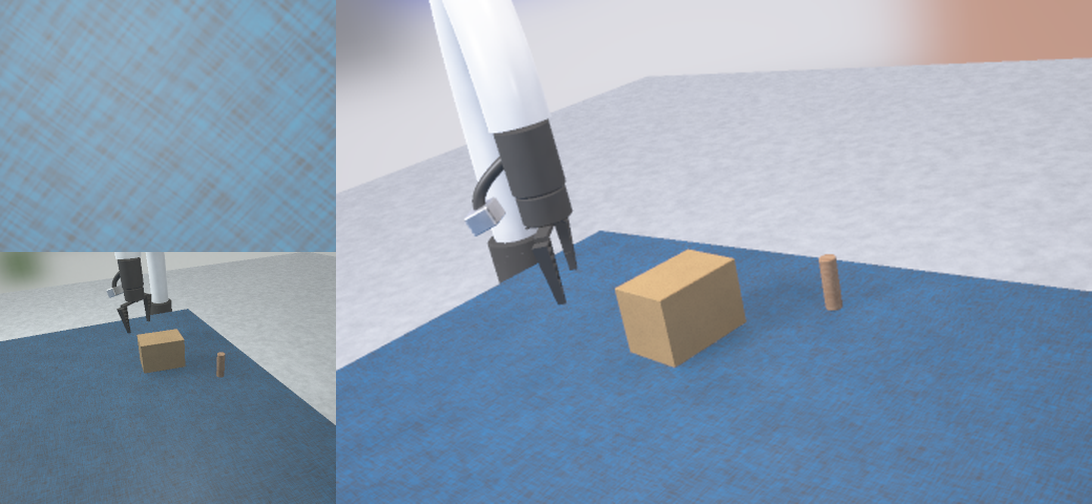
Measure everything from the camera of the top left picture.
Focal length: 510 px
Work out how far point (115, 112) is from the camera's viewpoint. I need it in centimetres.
13.8 centimetres.
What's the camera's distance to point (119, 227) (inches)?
5.9 inches.
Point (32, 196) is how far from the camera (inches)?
5.8 inches.
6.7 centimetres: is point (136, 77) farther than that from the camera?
Yes.
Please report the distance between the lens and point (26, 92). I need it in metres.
0.136 metres.
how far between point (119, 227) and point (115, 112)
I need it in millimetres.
36 millimetres.
